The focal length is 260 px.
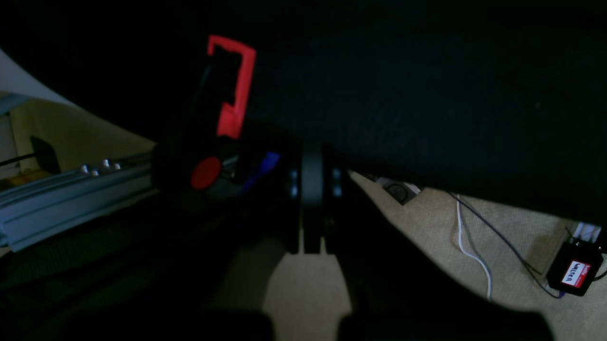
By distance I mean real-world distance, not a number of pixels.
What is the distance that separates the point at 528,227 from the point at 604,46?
33.53 inches

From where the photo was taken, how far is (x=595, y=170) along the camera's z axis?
8.6 cm

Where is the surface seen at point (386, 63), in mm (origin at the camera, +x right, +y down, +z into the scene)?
(36, -46, 111)

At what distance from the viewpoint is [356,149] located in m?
0.13

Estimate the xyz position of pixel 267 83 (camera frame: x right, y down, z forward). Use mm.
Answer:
(-20, -49, 145)

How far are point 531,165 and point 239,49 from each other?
14.2 centimetres

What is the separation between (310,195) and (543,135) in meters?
0.09

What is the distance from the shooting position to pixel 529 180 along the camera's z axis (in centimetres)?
9.6

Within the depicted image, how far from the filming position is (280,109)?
14.6cm

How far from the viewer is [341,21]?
0.379 ft

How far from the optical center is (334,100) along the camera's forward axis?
0.13 m

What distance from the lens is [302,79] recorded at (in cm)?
13.4

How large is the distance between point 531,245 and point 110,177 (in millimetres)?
1011

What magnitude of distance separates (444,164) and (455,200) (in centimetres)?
79.1

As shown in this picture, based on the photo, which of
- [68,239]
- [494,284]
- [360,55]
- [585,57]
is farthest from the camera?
[494,284]

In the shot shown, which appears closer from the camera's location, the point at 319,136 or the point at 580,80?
the point at 580,80

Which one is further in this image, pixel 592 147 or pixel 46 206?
pixel 46 206

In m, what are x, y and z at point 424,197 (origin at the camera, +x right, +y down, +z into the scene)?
(0.389, 0.087, 0.824)

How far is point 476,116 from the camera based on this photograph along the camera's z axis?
10.0 cm

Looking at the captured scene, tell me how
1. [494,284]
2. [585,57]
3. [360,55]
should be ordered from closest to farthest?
[585,57] → [360,55] → [494,284]

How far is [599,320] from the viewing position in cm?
67.1

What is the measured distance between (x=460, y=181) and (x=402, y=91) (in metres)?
0.05
